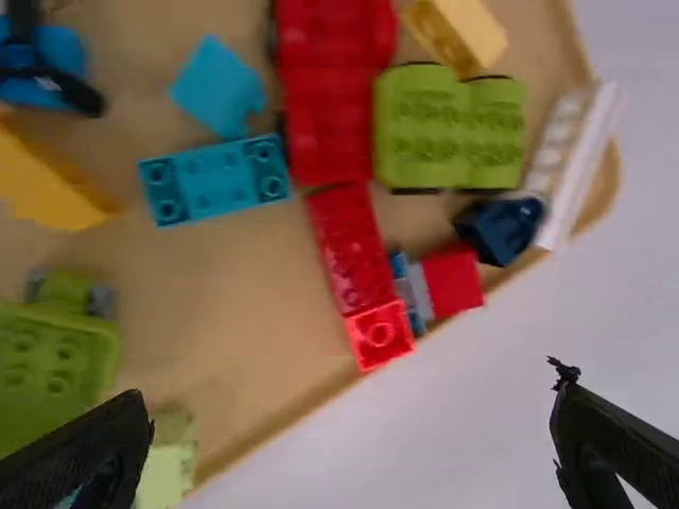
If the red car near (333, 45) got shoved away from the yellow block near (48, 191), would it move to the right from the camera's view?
yes

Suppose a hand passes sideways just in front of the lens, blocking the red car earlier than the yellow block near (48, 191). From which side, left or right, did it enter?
right

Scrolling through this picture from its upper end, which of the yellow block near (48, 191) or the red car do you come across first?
the red car

